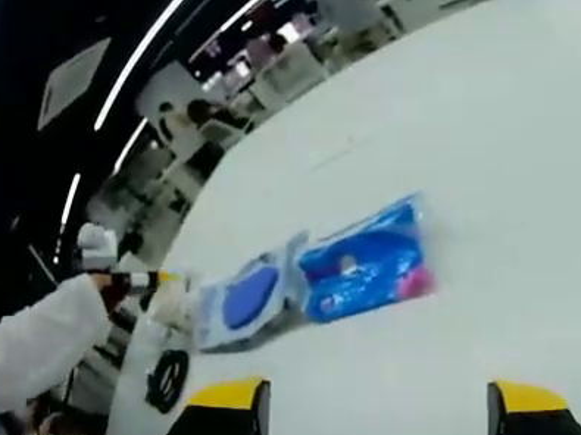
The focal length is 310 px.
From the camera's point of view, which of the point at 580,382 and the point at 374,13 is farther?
the point at 374,13

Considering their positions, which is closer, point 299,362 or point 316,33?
point 299,362

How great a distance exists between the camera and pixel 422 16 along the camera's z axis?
2.34m

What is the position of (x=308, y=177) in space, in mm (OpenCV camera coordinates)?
(29, -68, 521)

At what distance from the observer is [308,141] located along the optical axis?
651mm

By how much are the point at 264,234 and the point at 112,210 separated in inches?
199.81

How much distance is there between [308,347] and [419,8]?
3150 mm

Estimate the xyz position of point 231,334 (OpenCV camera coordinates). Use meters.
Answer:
(-0.078, 0.140, 0.361)

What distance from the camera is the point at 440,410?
0.492 feet

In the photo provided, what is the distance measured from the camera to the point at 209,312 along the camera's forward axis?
434 millimetres

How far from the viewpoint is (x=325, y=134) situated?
0.61 metres

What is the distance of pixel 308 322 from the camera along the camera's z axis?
0.29m

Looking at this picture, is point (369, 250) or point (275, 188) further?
point (275, 188)

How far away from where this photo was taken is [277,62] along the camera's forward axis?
239.7 centimetres

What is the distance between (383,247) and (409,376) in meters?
0.12

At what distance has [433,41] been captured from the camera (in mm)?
618

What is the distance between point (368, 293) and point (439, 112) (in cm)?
28.2

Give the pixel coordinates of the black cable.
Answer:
(164, 379)
